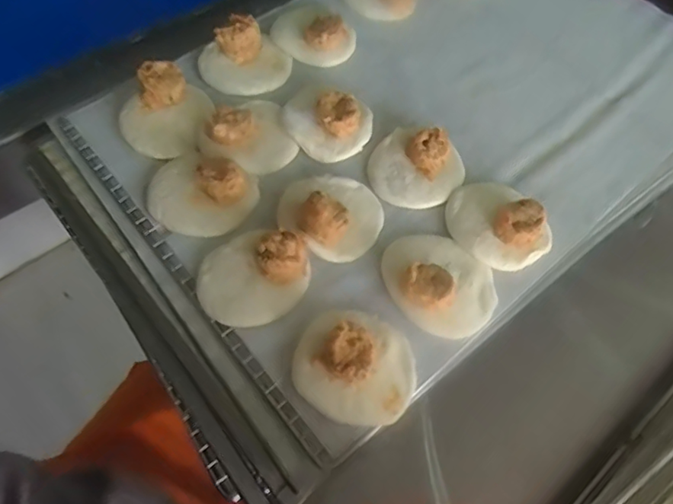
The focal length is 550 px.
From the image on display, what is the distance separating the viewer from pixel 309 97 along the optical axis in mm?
522

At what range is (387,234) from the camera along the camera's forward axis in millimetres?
463

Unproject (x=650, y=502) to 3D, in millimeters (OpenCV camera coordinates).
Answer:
(216, 171, 380)

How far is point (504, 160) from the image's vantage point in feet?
1.637

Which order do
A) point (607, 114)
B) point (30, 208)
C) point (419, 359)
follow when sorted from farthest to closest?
point (30, 208) → point (607, 114) → point (419, 359)

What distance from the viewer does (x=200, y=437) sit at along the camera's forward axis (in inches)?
17.60

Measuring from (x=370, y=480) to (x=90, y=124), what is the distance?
402 millimetres

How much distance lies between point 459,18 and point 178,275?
1.307 feet

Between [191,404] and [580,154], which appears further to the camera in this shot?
[580,154]

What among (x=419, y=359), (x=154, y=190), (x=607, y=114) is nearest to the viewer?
(x=419, y=359)

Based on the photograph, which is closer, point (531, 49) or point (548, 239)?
point (548, 239)

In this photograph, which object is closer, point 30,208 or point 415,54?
point 415,54

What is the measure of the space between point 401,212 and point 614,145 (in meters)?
0.227

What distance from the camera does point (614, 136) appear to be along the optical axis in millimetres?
519

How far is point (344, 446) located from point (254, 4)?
1.737 feet

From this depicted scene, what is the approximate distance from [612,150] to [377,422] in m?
0.341

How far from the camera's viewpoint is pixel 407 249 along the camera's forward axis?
45.4cm

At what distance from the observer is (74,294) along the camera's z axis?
55.88 inches

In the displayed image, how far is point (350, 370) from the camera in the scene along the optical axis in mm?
387

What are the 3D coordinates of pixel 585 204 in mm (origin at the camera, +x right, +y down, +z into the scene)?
(225, -43, 485)

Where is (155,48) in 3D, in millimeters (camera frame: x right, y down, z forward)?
(-210, -238, 633)

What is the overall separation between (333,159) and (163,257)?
6.69 inches

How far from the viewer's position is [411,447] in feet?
1.571
